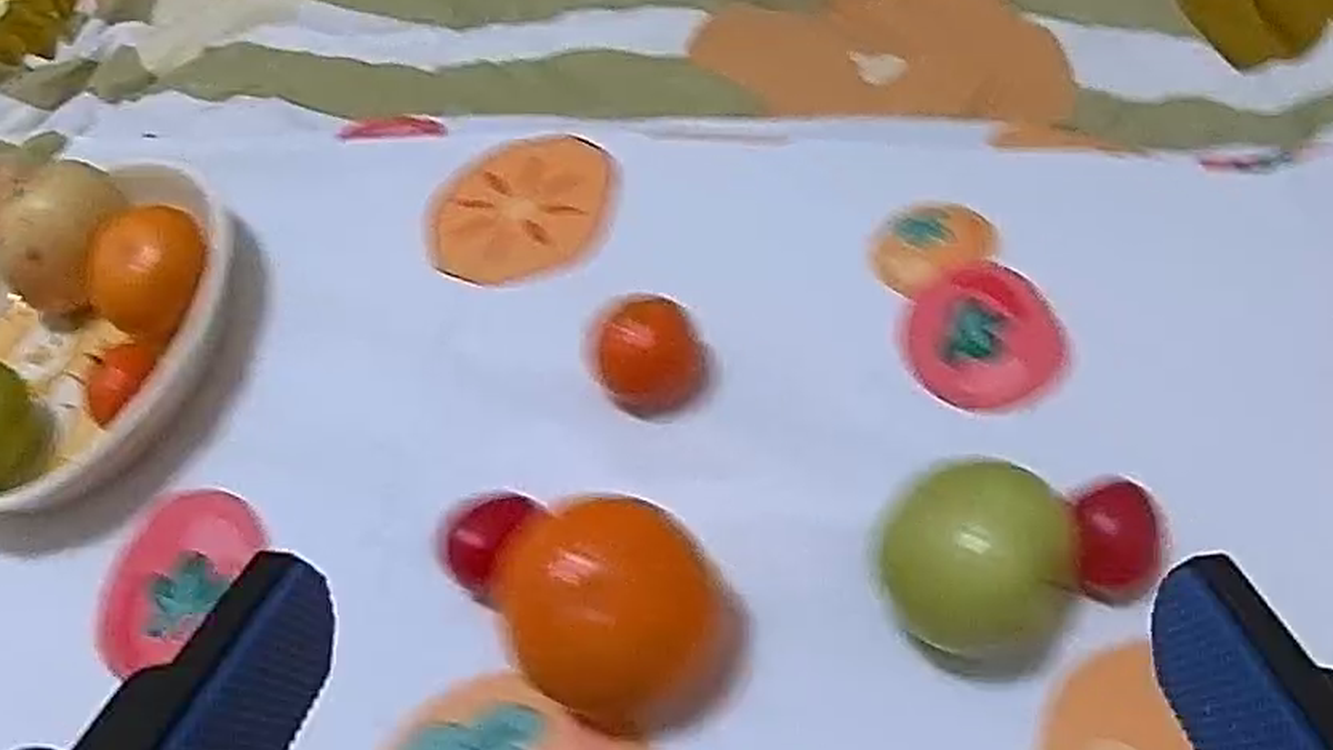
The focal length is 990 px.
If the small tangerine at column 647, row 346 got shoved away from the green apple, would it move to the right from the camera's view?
no

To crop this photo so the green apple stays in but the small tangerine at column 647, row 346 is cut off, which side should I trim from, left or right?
left

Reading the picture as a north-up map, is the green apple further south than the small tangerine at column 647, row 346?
yes

